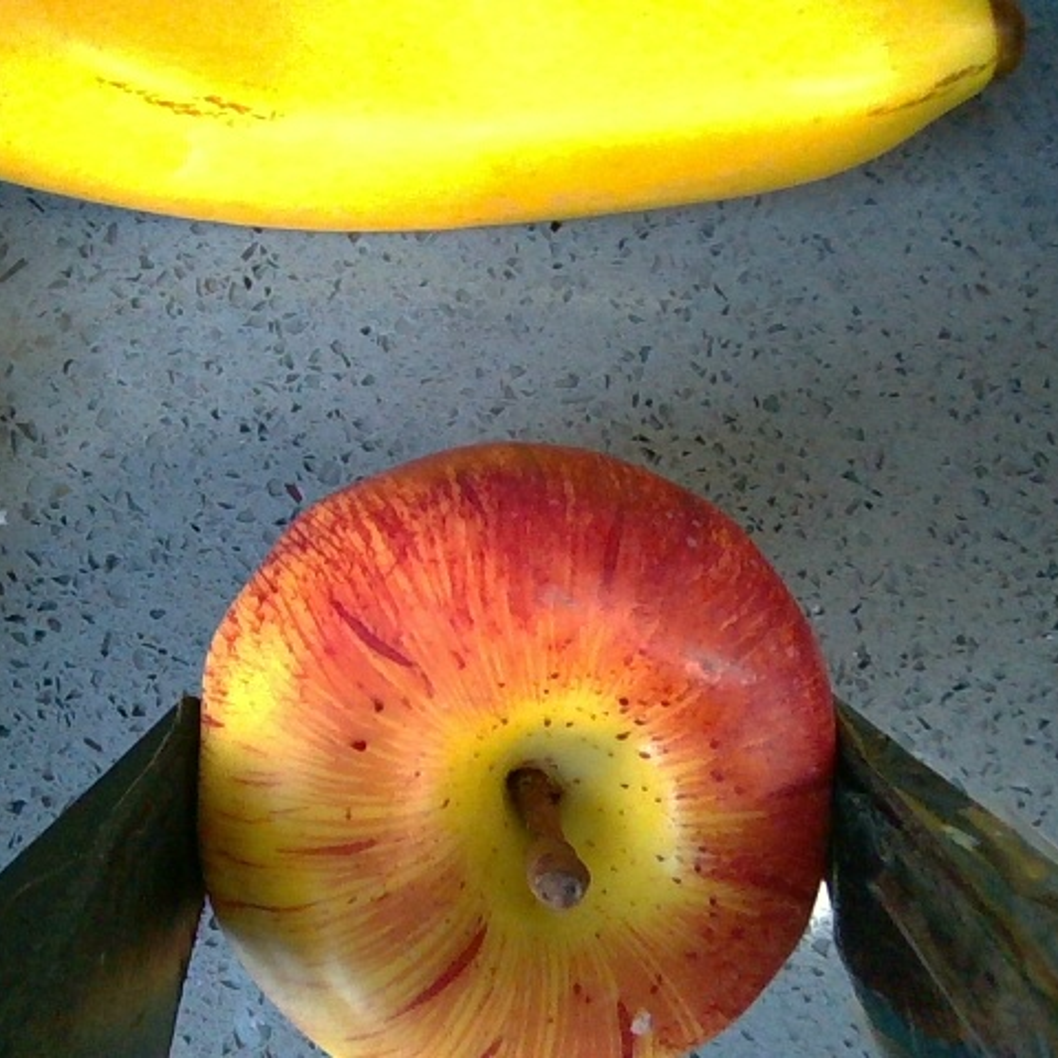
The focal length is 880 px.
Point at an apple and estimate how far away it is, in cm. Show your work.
Pixel: (516, 721)
Opposite edges: (203, 750), (832, 750)
Apparent size = 832 − 203 = 629 px
Actual size ≈ 6.0 cm
Distance from the camera = focal length × actual size / apparent size = 880 × 6.0 / 629 = 8.4 cm
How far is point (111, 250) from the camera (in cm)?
14.7
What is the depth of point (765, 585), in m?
0.087
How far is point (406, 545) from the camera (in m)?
0.081
